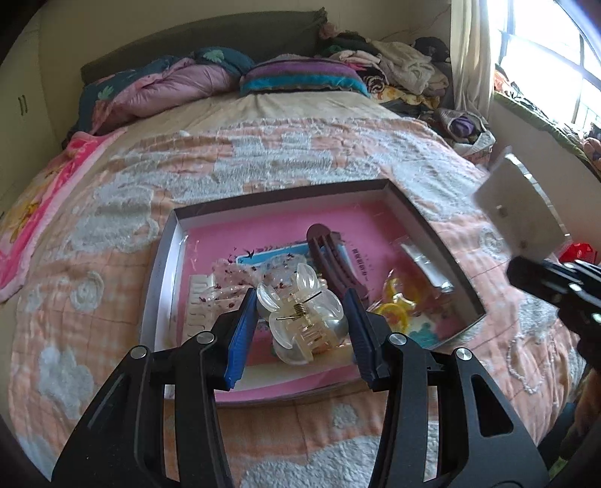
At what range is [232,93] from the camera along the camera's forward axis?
0.962 m

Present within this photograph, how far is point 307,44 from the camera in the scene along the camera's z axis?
1.354 meters

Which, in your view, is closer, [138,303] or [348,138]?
[138,303]

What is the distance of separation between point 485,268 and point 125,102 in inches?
53.77

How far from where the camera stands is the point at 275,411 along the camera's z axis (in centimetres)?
14.5

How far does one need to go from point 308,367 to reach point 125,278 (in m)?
0.237

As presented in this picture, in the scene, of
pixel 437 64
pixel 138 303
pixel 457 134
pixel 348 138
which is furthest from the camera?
pixel 437 64

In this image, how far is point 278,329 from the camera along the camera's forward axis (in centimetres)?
9.1

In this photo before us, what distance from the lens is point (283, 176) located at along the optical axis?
1.228 ft

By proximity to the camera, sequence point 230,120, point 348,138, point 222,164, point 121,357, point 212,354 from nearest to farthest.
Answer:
point 212,354, point 121,357, point 222,164, point 348,138, point 230,120

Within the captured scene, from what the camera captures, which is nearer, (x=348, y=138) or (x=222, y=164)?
(x=222, y=164)

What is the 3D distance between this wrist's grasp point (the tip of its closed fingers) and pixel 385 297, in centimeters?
10.9

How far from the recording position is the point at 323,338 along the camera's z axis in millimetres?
91

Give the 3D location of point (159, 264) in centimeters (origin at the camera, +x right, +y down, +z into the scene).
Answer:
(-14.8, 2.6, 21.2)

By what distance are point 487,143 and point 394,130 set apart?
0.996 meters

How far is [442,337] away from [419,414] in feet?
0.601

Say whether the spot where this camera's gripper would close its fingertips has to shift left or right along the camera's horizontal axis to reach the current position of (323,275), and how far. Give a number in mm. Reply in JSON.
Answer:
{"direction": "right", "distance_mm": 24}

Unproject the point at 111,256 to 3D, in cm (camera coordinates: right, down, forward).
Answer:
(-26.9, 2.4, 24.9)

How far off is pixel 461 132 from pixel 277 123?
1.188 metres

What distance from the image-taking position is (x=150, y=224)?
0.966 feet

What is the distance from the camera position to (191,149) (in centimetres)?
45.7

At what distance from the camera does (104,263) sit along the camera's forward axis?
0.237 m

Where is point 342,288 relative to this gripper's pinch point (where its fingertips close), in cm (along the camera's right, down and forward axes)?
(4.0, 1.1, 7.9)

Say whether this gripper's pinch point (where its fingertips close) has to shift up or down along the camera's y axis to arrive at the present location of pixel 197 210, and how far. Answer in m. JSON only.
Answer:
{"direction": "up", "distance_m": 0.071}

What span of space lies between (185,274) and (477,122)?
5.602ft

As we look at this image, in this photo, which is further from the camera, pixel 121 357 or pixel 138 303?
pixel 138 303

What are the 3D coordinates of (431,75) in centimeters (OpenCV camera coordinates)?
(94.3, -117.3, 114.6)
